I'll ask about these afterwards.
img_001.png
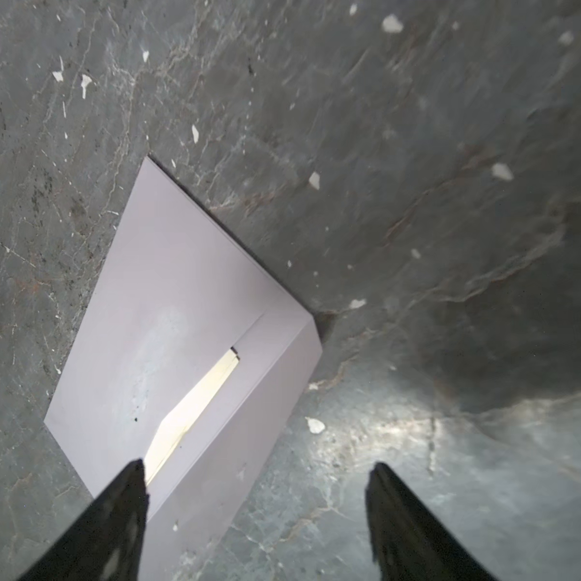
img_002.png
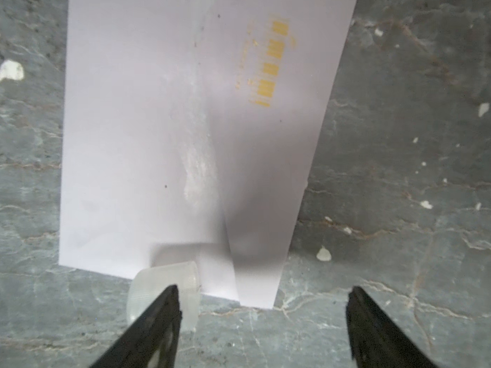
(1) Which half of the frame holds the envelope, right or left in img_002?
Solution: left
